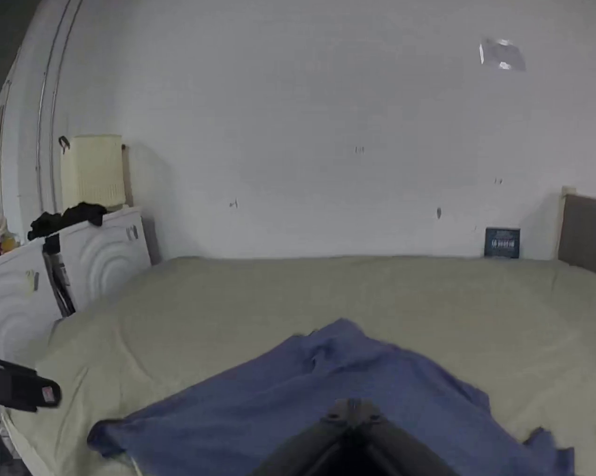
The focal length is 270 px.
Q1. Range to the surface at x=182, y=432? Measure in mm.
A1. I'd estimate 299 millimeters.

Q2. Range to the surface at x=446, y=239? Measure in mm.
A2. I'd estimate 1050 millimeters.

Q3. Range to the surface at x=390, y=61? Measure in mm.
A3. I'd estimate 985 millimeters.

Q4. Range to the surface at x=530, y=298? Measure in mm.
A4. I'd estimate 513 millimeters.

